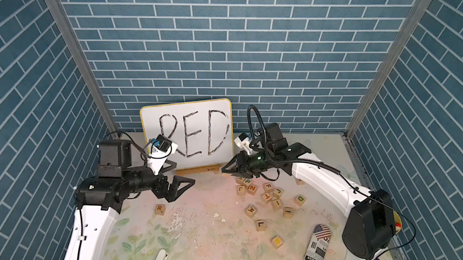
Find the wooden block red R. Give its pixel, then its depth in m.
(159, 209), 0.938 m
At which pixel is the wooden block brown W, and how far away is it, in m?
(251, 210), 0.938 m
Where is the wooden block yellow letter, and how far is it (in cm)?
(276, 242), 85.7 cm
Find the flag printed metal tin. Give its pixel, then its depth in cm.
(319, 241), 85.8 cm
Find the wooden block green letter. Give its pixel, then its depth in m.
(299, 200), 0.970 m
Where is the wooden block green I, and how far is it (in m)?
(288, 211), 0.938 m
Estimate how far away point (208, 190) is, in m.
1.030
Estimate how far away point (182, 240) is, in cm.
89.3
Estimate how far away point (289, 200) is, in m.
0.989
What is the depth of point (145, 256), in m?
0.853
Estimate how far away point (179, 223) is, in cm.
93.3
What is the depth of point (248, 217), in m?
0.948
